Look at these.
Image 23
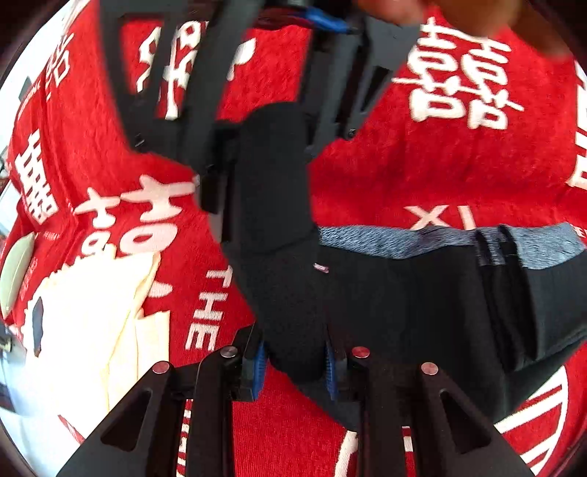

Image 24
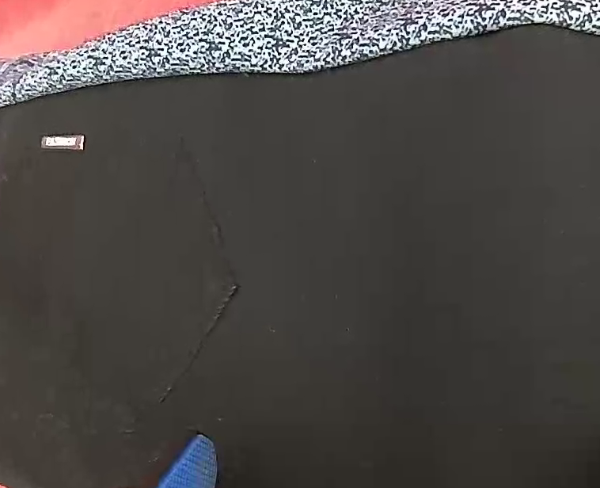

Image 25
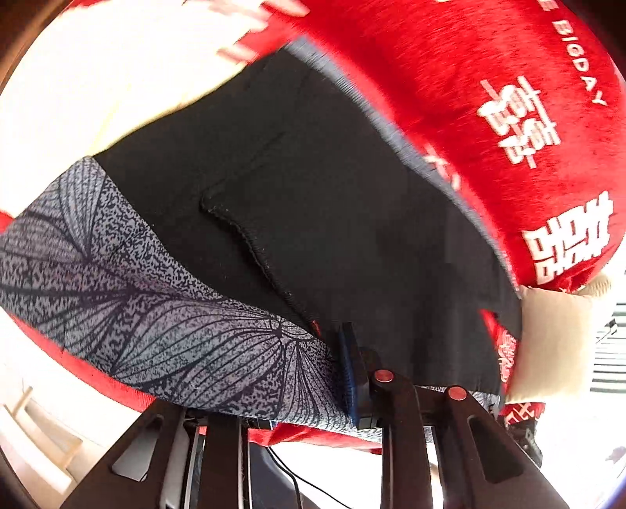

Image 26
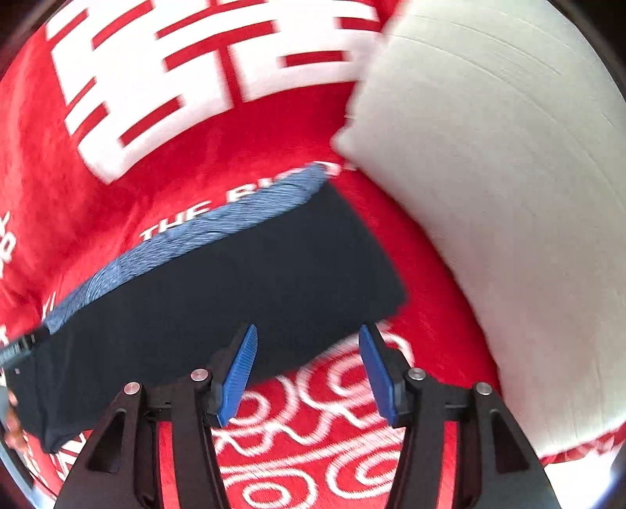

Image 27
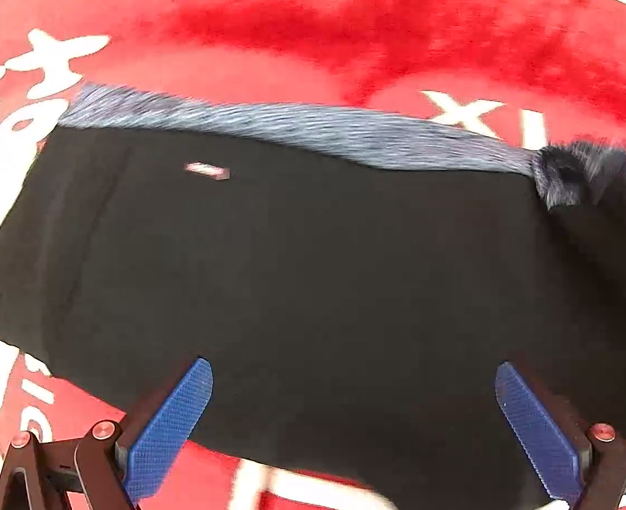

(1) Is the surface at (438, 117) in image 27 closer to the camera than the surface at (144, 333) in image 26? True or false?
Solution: False
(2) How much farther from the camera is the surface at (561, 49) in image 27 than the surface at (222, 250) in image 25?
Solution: 25 millimetres
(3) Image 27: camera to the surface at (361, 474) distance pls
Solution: Approximately 133 millimetres
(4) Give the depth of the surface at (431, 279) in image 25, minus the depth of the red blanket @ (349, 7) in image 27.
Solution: 49 millimetres
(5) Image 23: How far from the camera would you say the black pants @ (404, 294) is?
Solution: Approximately 193 millimetres
